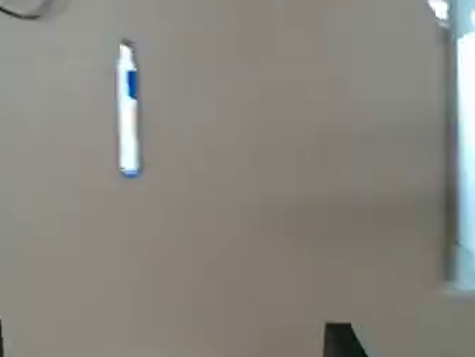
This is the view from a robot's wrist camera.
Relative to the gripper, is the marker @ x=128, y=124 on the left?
Yes.

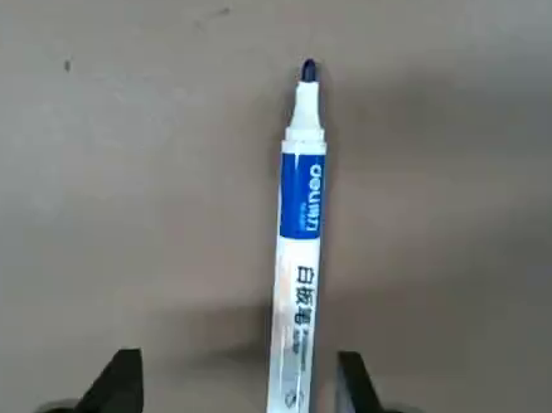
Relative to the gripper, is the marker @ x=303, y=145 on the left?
No.

